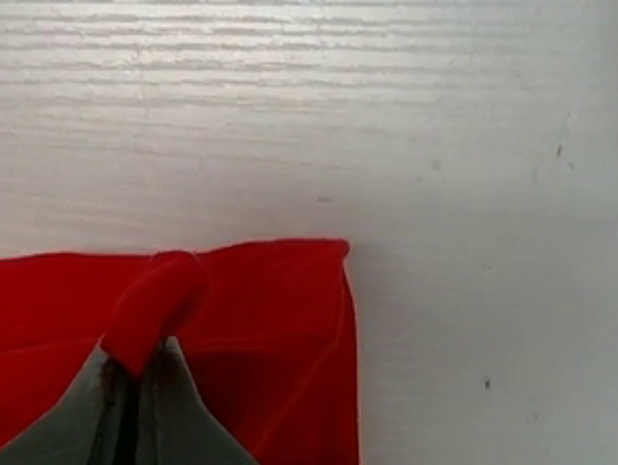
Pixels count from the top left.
pixel <616, 1> depth estimate:
22 cm.
pixel <166, 1> observed depth:
22 cm.
distance from pixel <166, 1> to pixel <30, 212>:
7 cm.
pixel <380, 393> to pixel <616, 1> dist:
12 cm.
lens-to-pixel <162, 167> distance:
22 cm.
camera range to pixel <30, 212>:
22 cm.
